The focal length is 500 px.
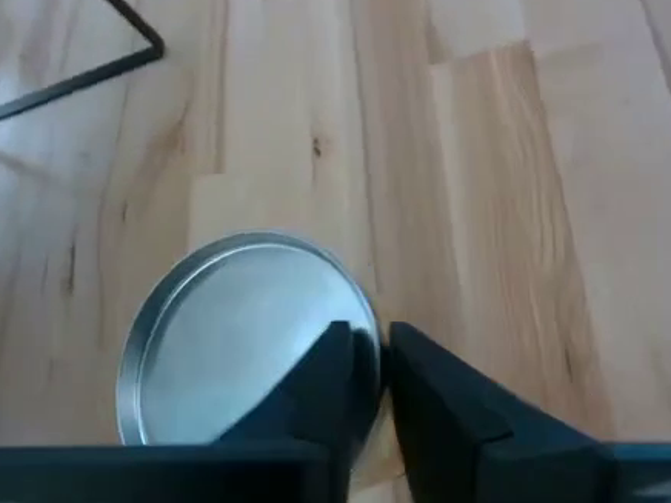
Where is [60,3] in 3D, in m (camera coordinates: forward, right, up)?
(0.352, -0.198, 0.178)

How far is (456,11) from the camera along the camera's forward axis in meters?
0.23

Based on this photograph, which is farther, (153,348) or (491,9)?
(491,9)

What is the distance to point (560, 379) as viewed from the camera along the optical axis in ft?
0.57

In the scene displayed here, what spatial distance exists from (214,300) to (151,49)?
0.779ft

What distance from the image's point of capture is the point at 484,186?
8.05 inches

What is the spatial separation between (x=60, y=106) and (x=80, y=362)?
17.2 centimetres

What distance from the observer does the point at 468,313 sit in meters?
0.19

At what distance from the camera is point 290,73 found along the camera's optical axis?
0.26m

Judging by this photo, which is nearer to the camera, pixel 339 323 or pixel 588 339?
pixel 339 323

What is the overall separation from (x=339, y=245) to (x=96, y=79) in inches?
8.18

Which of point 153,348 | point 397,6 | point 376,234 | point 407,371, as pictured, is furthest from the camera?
point 397,6

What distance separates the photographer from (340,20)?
0.842ft

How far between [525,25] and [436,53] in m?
0.04

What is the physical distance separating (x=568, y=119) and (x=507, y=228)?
0.167 feet

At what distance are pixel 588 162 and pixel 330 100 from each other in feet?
0.39

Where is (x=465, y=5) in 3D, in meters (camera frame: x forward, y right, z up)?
(0.233, 0.060, 0.114)

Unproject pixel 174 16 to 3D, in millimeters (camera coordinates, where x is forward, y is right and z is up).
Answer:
(304, -99, 144)

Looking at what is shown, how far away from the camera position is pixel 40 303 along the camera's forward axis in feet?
0.89

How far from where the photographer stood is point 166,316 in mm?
125

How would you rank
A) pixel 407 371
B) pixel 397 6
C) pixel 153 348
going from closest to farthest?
pixel 407 371 < pixel 153 348 < pixel 397 6

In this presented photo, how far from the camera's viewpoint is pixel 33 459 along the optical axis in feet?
0.11

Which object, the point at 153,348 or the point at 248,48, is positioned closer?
the point at 153,348
